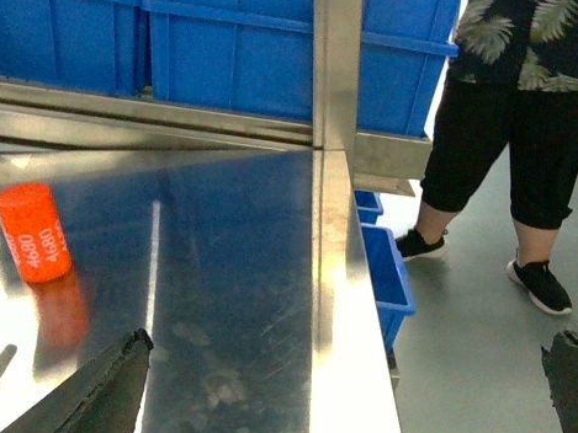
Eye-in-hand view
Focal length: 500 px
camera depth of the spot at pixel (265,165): 713 millimetres
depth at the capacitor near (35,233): 444 millimetres
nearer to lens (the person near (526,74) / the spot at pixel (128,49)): The spot at pixel (128,49)
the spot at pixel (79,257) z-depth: 504 millimetres
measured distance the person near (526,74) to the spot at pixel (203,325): 1275 millimetres
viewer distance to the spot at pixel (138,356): 100 millimetres
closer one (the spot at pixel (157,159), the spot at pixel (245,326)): The spot at pixel (245,326)
